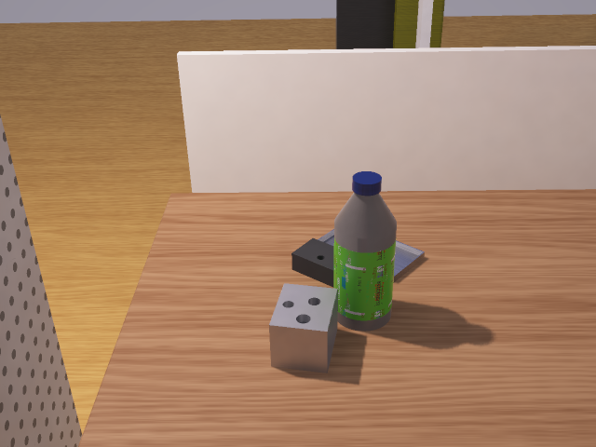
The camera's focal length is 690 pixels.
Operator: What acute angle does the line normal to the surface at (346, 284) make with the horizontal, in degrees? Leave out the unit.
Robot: 0
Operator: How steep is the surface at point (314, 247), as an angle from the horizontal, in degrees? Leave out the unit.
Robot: 0
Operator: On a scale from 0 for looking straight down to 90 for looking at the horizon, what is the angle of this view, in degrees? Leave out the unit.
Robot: 59
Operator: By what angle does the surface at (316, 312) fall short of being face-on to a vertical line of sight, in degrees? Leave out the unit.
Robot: 0
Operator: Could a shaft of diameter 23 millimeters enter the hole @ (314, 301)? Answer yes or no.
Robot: No.
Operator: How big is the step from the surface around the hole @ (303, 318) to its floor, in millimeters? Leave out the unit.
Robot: 10
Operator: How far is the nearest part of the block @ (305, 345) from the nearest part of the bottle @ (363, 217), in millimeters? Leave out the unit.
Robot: 8
